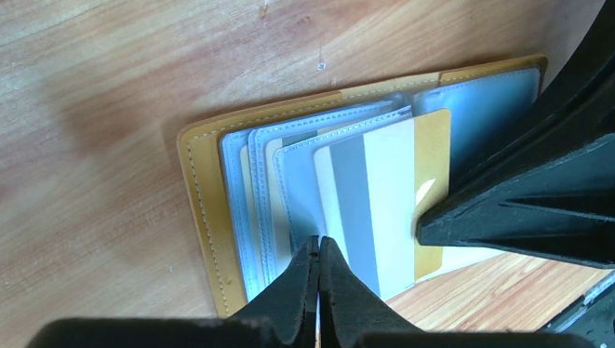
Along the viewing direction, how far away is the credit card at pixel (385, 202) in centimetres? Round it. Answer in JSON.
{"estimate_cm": 16}
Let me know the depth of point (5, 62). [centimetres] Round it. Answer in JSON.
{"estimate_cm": 10}
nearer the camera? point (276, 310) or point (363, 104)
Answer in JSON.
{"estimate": "point (276, 310)"}
